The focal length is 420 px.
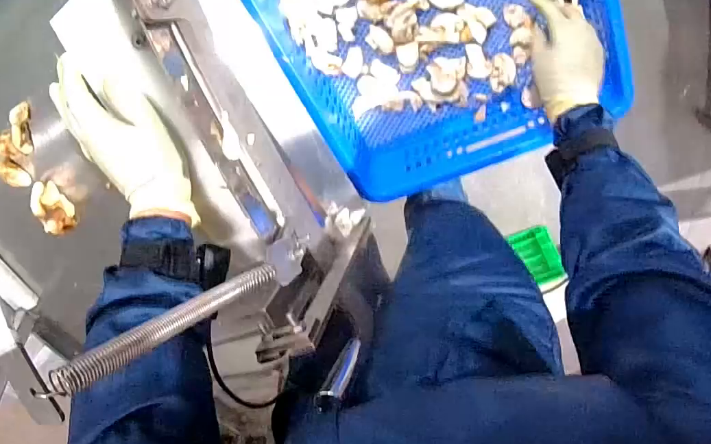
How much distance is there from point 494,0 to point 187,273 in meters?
0.477

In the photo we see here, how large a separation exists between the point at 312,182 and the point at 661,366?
0.369 metres

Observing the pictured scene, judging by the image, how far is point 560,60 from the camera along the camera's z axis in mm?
402

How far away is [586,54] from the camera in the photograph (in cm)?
40.2

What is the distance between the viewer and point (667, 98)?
3.344 ft

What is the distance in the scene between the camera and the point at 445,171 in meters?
0.556

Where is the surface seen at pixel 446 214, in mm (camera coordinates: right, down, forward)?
(139, -11, 639)

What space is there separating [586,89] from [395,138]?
0.972 feet

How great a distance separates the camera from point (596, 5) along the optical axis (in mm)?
427

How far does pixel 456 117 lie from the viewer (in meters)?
0.589

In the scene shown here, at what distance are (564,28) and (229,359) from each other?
5.177ft

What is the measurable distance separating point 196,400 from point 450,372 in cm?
20.7

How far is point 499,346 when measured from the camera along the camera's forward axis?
1.206 ft

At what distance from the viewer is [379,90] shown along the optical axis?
568 mm

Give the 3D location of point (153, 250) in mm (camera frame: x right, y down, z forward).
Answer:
(-158, 23, 303)

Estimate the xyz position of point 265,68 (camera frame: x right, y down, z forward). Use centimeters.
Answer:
(-9.0, -14.9, 38.9)

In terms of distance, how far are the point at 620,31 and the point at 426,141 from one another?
32.3 cm

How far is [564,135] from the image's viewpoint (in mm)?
400
